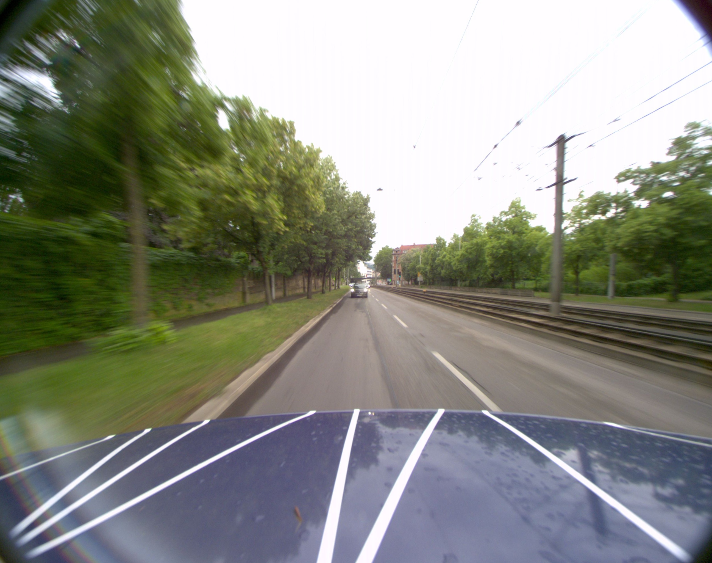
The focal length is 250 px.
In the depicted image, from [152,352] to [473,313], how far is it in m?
12.4

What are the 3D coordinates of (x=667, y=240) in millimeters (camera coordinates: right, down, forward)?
(19016, -2644, 15326)

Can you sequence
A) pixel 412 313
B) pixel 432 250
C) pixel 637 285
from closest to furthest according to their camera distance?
pixel 412 313, pixel 637 285, pixel 432 250

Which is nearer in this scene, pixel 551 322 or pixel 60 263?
pixel 60 263

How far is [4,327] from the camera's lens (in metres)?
5.00

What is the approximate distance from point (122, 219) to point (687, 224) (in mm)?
25588

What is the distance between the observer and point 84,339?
20.4ft

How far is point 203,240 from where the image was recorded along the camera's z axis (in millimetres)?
12672

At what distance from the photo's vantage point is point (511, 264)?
32.3 meters

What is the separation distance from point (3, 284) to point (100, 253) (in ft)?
6.64

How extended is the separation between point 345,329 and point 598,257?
27.0 m

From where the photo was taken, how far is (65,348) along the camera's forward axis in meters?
5.92

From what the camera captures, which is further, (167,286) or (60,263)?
(167,286)

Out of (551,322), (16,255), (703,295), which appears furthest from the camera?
(703,295)

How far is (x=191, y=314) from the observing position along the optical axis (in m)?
11.0

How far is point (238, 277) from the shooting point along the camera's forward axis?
50.8 feet

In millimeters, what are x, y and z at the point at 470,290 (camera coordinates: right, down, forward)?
(19010, 1050, 41818)

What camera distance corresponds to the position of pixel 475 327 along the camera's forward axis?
876 centimetres

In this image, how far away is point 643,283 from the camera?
72.8ft

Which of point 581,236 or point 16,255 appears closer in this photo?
point 16,255

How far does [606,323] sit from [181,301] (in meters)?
16.7

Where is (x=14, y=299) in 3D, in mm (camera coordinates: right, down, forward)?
(-7251, 314, 5288)

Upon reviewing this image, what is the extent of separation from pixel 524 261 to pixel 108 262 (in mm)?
38470
